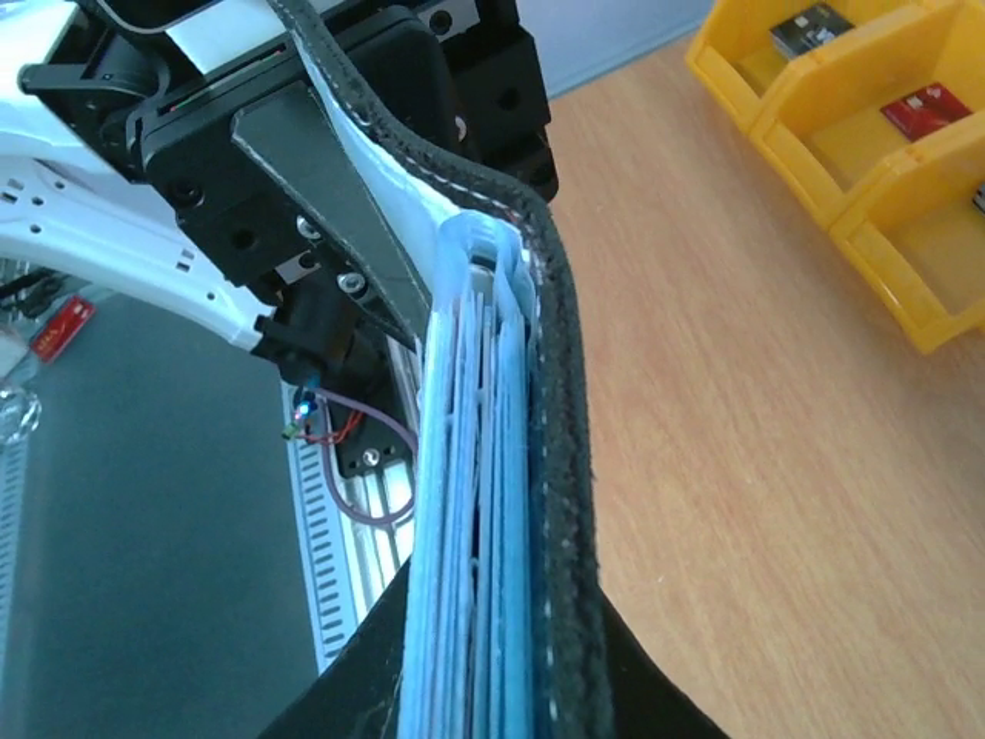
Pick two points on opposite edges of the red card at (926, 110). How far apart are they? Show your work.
True size ≈ 5.2 cm
Endpoints: (896, 125), (954, 97)
Apparent size = √((954 − 896)² + (125 − 97)²) = 64 px
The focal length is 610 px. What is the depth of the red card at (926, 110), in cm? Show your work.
Depth = focal length × true size ÷ apparent size = 610 × 5.2 ÷ 64 = 49.6 cm
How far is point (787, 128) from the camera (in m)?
0.53
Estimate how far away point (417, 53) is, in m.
0.13
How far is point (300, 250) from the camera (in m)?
0.18
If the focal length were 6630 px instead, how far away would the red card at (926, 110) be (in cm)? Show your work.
Depth = focal length × true size ÷ apparent size = 6630 × 5.2 ÷ 64 = 538.7 cm
